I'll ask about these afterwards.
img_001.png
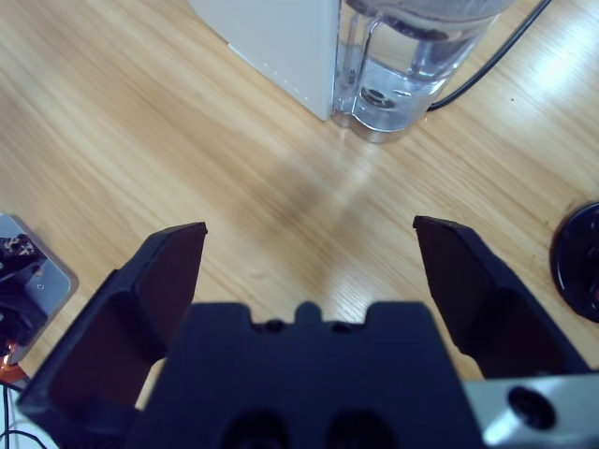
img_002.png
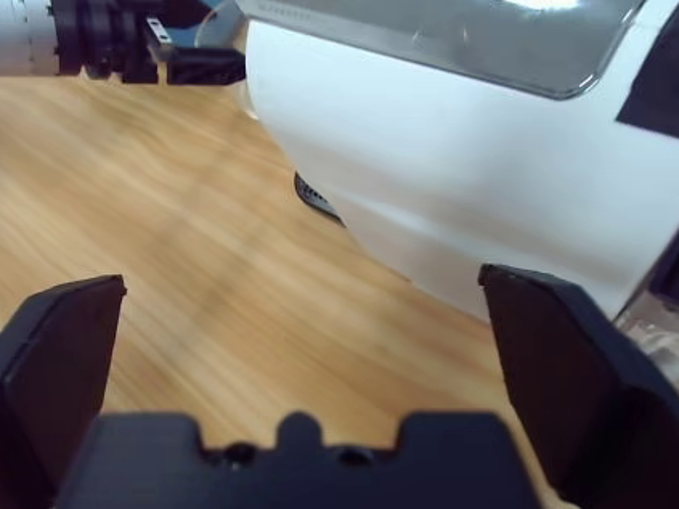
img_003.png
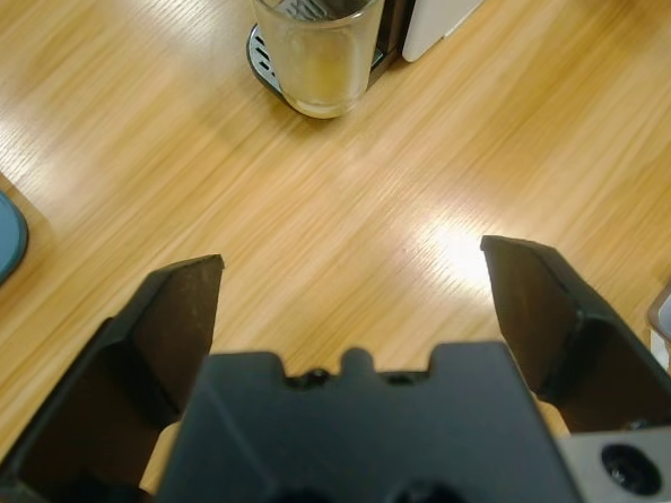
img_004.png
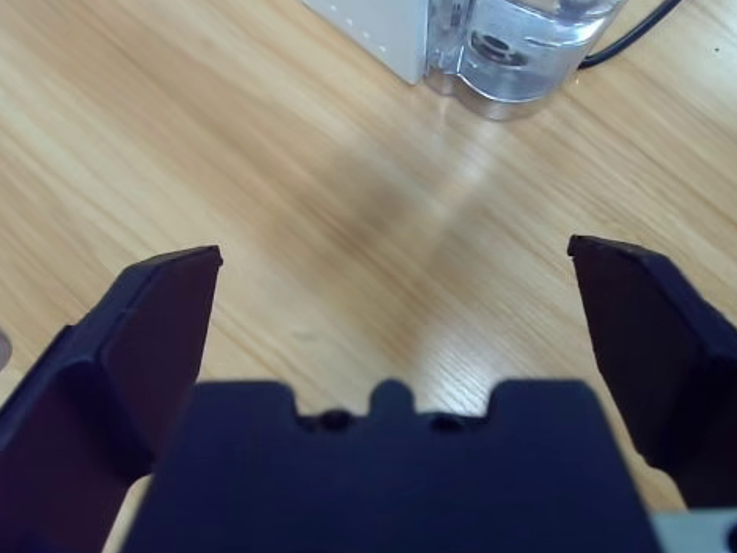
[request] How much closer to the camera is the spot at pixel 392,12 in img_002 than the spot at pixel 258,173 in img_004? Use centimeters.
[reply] 8.5
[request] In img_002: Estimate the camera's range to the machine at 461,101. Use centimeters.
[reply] 17.9
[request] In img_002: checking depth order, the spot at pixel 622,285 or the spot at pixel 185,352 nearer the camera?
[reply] spot at pixel 622,285
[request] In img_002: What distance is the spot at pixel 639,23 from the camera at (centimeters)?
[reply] 15.5
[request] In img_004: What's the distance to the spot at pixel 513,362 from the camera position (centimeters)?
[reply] 25.8
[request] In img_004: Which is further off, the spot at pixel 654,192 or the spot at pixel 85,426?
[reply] spot at pixel 654,192
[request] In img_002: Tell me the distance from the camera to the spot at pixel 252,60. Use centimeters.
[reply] 23.0
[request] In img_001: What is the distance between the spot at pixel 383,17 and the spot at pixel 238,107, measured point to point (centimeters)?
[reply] 17.4
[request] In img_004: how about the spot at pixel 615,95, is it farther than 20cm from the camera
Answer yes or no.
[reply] Yes
